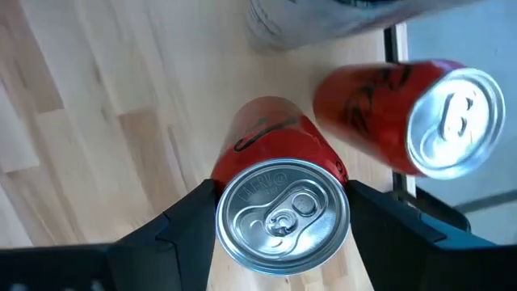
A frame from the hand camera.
What depth would a depth sensor at the camera report for the red cola can @ (415, 111) (cm)? Answer: 12.3 centimetres, roughly.
Along the viewing direction, how far away is the dark-topped metal can @ (279, 173) (cm)? Answer: Somewhere near 9.6 centimetres.
10 centimetres: is the red cola can @ (415, 111) wider than that? Reply YES or NO. Answer: NO.
How long is the red cola can @ (415, 111) in reality (cm)? Answer: 13.3 centimetres.
depth from camera for the silver can @ (283, 225)
I need it in cm. Answer: 10.4 centimetres from the camera.
